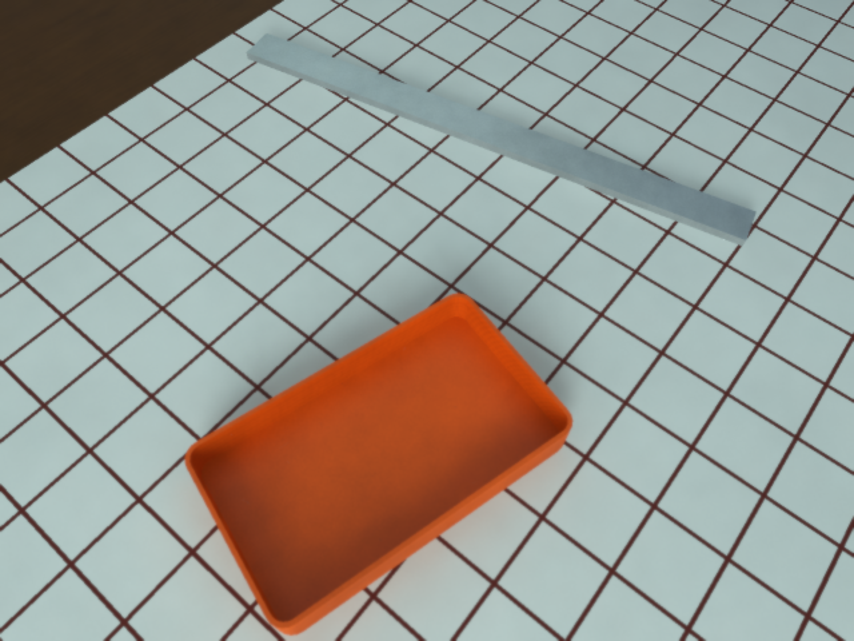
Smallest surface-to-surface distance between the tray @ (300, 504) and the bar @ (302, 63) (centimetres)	9 centimeters
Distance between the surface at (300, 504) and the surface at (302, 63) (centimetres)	24 centimeters
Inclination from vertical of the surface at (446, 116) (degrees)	90°
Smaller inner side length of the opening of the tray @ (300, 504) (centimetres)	7 centimeters
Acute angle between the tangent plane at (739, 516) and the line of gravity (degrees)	90°
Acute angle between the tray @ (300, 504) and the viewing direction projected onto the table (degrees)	54°
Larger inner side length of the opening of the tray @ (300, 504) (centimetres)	12 centimeters
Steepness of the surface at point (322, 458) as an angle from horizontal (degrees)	0°
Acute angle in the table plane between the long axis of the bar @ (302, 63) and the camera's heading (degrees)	63°
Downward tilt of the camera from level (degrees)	58°
